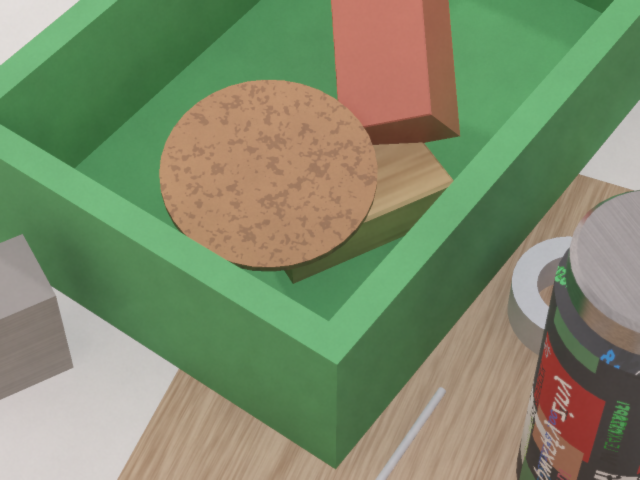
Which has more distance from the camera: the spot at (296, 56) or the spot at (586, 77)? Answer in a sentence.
Between the spot at (586, 77) and the spot at (296, 56), the greater distance from the camera belongs to the spot at (296, 56).
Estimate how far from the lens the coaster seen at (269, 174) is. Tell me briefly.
The coaster seen at (269, 174) sits 0.599 m from the camera.
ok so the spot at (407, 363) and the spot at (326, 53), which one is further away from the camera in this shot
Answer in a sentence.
Between the spot at (407, 363) and the spot at (326, 53), the one lying at greater depth is the spot at (326, 53).
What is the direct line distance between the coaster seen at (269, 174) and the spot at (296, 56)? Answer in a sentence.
The 3D distance between the coaster seen at (269, 174) and the spot at (296, 56) comes to 0.127 m.
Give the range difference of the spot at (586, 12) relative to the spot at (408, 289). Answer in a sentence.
The spot at (586, 12) is more remote from the camera than the spot at (408, 289) by 0.189 m.
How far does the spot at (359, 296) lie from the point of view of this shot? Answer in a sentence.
The camera is separated from the spot at (359, 296) by 0.532 m.
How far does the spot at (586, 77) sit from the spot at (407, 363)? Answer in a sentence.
distance from the spot at (407, 363) to the spot at (586, 77) is roughly 0.140 m
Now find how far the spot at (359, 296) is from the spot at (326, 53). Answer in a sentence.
Going straight from the spot at (326, 53) to the spot at (359, 296) covers 0.212 m.
